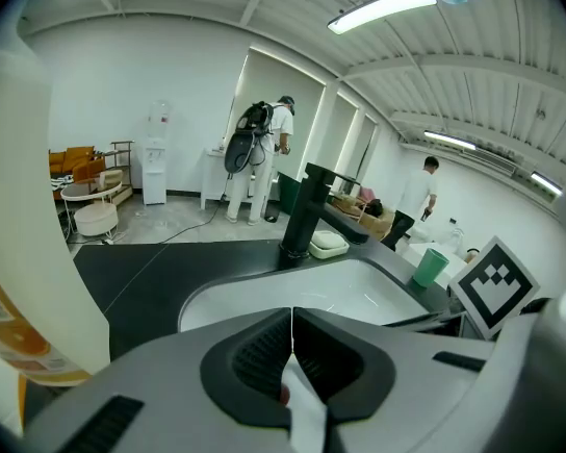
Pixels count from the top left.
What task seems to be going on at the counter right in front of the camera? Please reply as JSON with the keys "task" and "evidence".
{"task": "possibly handling or tidying items around a sink, though the exact goal isn't clear", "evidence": "gripper jaws are held over the edge of a white basin with a black faucet, and a green cup and a soap dish sit nearby"}
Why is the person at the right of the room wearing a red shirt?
The person at the right is actually wearing a white shirt, not a red one.
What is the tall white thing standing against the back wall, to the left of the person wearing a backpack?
It looks like a water dispenser with a clear bottle on top.
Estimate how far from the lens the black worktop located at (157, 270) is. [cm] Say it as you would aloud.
twenty-one centimetres
